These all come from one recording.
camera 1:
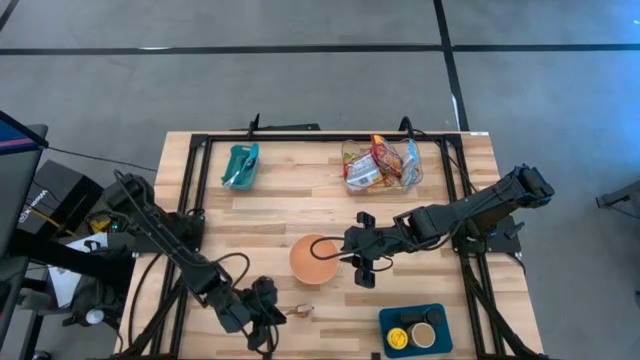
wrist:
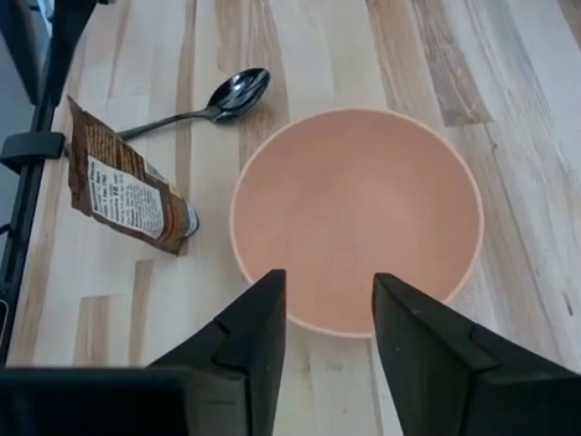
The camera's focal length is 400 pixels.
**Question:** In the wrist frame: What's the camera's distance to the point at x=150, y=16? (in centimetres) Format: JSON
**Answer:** {"estimate_cm": 43.6}

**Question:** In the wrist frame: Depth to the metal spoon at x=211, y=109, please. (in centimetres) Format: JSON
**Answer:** {"estimate_cm": 36.2}

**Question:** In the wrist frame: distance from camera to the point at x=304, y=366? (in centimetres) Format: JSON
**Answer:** {"estimate_cm": 28.0}

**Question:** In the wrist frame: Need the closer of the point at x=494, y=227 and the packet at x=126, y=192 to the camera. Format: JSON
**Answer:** {"estimate": "packet at x=126, y=192"}

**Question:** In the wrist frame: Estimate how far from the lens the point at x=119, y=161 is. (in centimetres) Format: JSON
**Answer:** {"estimate_cm": 26.5}

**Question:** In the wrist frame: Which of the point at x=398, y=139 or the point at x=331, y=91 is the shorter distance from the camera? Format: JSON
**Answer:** {"estimate": "point at x=398, y=139"}

